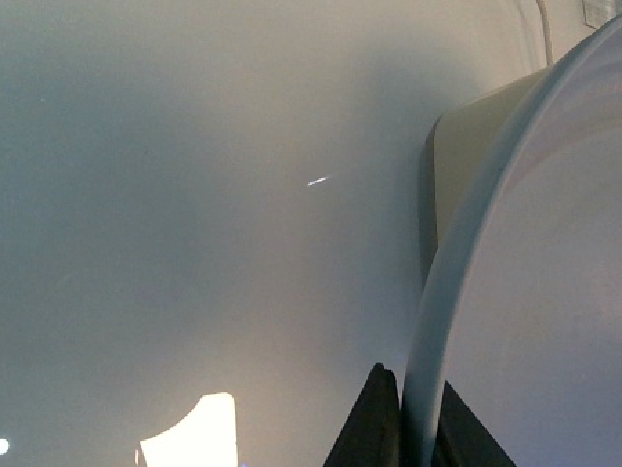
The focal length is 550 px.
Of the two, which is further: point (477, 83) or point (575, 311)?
point (477, 83)

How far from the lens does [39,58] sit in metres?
0.33

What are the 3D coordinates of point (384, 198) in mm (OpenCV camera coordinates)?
(60, -28, 447)

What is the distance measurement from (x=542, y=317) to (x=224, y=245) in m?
0.27

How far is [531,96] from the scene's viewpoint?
91 millimetres

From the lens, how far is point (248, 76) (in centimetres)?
40.5

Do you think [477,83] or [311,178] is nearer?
[311,178]

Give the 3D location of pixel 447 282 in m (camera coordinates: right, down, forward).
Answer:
(0.021, 0.007, 0.083)

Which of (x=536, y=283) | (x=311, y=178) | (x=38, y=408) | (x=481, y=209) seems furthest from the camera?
(x=311, y=178)

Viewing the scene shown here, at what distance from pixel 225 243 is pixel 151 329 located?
74 mm

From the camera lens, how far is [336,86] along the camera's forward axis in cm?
44.3

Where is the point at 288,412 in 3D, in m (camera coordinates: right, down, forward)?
(-0.015, 0.122, 0.370)

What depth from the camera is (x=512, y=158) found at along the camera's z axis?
8.6 centimetres

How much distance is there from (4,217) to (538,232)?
0.927ft

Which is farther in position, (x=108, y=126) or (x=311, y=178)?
(x=311, y=178)

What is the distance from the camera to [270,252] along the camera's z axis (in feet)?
1.27

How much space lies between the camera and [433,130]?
1.600 ft

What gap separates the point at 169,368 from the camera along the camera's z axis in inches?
13.23

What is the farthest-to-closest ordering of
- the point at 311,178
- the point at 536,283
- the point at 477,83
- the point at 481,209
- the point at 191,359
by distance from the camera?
the point at 477,83, the point at 311,178, the point at 191,359, the point at 536,283, the point at 481,209

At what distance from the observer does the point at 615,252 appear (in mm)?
140

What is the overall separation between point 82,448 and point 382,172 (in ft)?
0.95

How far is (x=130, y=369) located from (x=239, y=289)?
0.09 meters

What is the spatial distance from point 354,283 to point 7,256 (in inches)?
8.91
